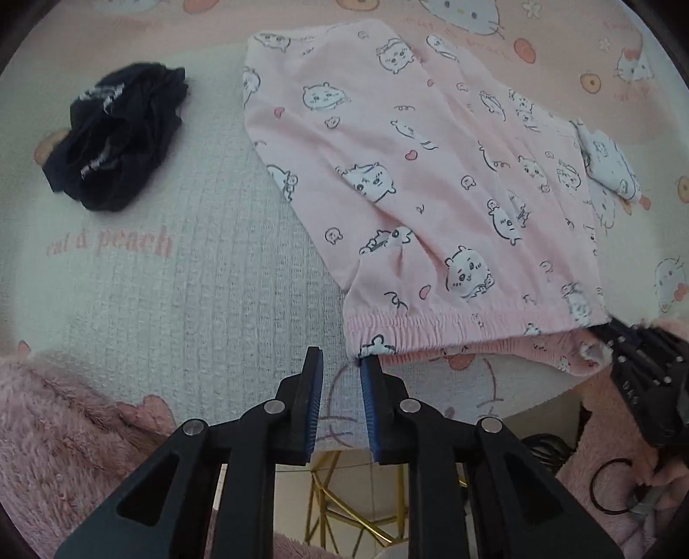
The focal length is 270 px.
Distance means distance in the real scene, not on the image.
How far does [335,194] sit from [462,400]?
187 millimetres

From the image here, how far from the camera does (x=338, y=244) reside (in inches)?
7.28

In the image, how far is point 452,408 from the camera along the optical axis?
183 millimetres

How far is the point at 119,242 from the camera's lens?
6.55 inches

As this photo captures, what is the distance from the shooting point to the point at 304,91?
20.7 cm

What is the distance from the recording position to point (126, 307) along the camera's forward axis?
16.2 cm

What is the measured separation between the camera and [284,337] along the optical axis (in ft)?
0.583

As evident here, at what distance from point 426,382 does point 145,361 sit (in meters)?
0.213

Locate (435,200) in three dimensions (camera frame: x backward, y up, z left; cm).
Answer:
(-19.4, 6.1, -7.0)

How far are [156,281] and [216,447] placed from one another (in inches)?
6.22

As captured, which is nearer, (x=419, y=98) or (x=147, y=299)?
(x=147, y=299)

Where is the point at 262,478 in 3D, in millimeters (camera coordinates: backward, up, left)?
(-50, -48, 20)

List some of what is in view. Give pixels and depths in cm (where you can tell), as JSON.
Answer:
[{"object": "bed cover", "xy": [193, 259], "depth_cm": 17.8}, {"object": "crumpled black garment", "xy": [115, 137]}]

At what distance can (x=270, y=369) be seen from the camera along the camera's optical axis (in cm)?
17.1

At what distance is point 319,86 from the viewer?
0.211 m
